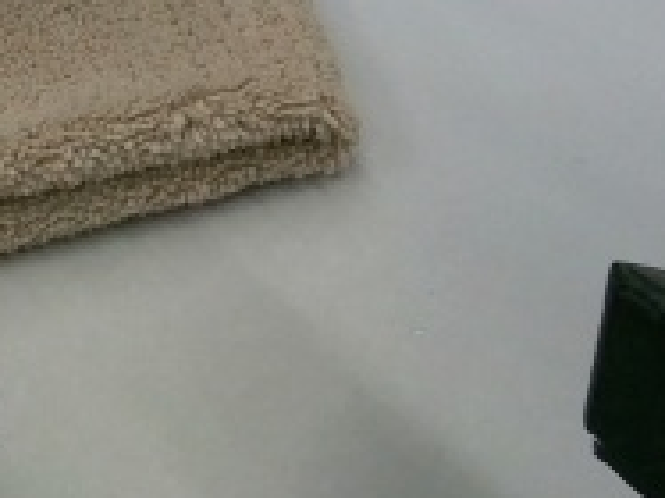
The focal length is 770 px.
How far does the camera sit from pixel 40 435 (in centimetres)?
15.4

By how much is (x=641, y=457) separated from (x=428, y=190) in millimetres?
104

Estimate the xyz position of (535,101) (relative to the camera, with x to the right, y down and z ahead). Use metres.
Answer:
(0.050, -0.037, 0.203)

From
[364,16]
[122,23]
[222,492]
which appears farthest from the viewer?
[364,16]

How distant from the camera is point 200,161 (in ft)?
0.583

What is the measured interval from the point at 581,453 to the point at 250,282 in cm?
7.5

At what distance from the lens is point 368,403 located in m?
0.158

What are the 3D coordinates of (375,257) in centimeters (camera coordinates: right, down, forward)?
(0.9, 0.2, 17.8)

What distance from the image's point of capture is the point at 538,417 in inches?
6.16

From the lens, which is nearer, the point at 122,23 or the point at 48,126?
the point at 48,126

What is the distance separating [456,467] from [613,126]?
9.6cm

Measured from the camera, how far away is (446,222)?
0.600ft

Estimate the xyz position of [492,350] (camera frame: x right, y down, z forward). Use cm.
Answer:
(3.2, 2.1, 16.5)

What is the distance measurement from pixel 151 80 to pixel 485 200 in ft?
0.272

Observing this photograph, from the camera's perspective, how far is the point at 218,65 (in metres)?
0.180

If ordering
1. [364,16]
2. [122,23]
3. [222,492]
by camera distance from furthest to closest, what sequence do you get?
[364,16], [122,23], [222,492]

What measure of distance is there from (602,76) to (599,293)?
0.065m

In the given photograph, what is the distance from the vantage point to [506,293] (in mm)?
172

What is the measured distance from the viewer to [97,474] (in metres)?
0.150

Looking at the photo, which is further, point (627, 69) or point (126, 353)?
point (627, 69)

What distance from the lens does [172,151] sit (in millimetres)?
172

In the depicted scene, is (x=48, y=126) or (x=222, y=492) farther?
(x=48, y=126)

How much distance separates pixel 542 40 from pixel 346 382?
11.3 cm
